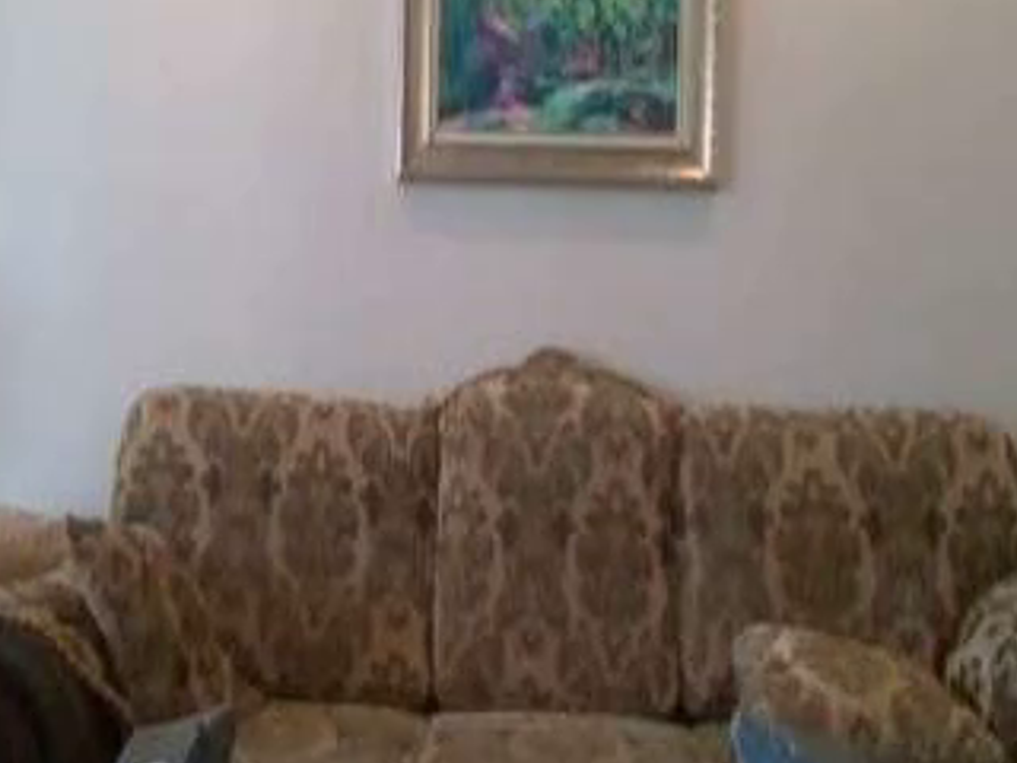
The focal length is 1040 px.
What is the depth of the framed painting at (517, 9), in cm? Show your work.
True span ≈ 76.9 cm
Endpoints: (408, 7), (716, 14)
Span in the image = √((716 − 408)² + (14 − 7)²) = 308 px
Distance from the camera = focal length × true span ÷ span in the image = 1040 × 76.9 ÷ 308 = 259.7 cm
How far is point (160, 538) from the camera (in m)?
2.13
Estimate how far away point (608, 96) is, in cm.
259.5
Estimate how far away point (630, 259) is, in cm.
260.2
